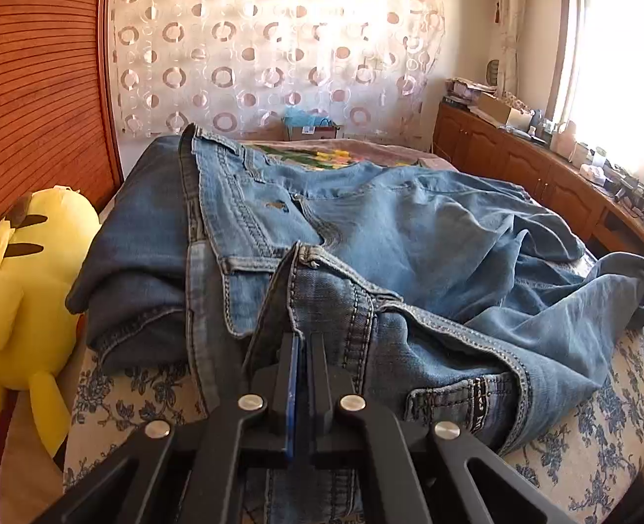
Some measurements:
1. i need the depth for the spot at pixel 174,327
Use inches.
6.4 in
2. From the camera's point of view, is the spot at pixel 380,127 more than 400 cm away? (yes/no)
no
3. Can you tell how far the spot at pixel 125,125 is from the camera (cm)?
158.8 cm
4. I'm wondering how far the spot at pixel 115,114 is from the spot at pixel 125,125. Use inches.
4.6 in
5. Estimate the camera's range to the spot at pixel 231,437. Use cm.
6.2 cm
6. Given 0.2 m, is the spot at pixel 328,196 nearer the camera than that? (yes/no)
no
